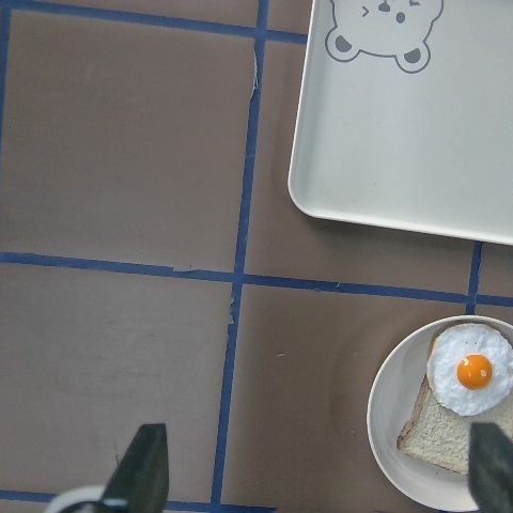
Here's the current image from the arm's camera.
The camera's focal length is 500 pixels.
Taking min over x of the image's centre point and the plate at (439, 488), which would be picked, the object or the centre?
The centre
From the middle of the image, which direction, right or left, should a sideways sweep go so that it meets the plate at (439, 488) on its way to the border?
Right
